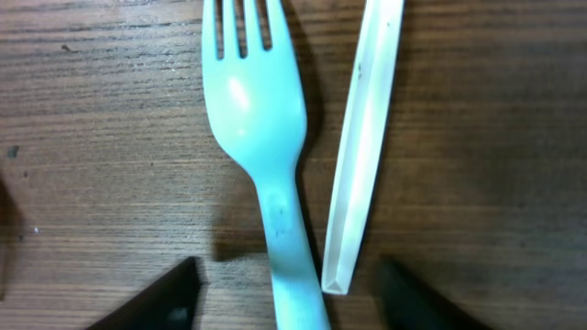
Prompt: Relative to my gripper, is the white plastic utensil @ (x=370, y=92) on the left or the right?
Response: Right.

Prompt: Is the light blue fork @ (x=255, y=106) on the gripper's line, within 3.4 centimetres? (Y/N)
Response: N.

